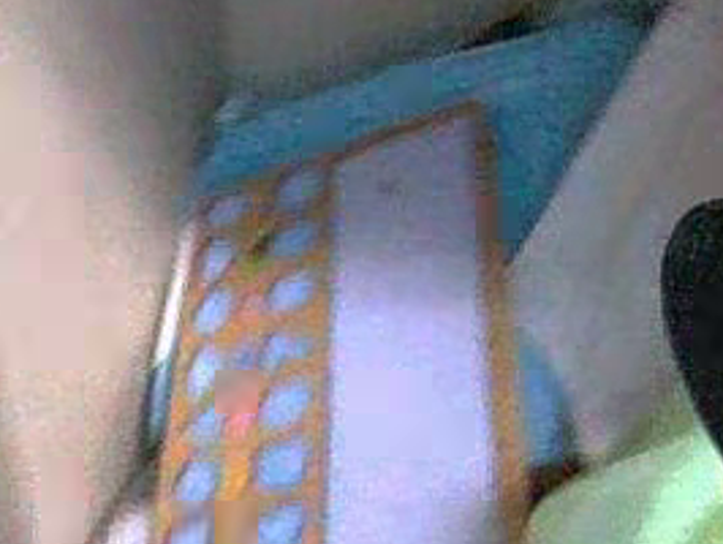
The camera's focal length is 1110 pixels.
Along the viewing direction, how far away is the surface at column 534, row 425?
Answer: 57.0 cm
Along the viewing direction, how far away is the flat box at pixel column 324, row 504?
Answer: 58.6 cm
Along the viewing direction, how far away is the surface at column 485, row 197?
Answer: 65.5 cm
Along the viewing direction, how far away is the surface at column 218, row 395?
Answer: 66.4 cm
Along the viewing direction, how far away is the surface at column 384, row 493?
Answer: 57.4 cm
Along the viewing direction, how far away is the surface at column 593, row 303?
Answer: 57.4 cm
